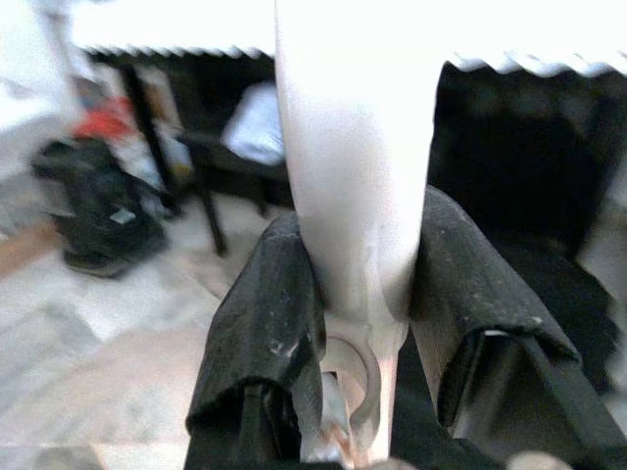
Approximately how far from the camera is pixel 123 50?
1.075 m

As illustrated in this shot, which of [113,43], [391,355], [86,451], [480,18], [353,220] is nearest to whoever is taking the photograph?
[353,220]

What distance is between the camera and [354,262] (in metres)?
0.069

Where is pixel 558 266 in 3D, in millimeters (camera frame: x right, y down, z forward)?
(503, 76, 830)

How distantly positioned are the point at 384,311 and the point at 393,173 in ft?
0.097

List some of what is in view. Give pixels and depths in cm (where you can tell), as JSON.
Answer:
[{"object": "marbled floor", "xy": [97, 362]}, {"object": "white cloth", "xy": [147, 24], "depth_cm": 98.0}, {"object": "pale cream handle", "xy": [358, 165], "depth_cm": 6.0}]

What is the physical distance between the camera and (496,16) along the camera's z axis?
629 mm

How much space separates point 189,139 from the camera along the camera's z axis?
1.007 m

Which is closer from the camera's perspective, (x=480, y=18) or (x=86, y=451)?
(x=480, y=18)

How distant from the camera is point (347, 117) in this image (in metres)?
0.057

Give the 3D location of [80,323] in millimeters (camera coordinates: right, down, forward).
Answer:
(-673, 264, 1117)

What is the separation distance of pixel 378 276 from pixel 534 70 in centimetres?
71.5

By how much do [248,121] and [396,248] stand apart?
88.3 centimetres

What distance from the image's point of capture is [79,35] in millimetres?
1129

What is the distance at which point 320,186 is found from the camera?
0.210ft

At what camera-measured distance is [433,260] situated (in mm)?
66

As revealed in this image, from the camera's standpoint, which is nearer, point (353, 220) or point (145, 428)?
point (353, 220)
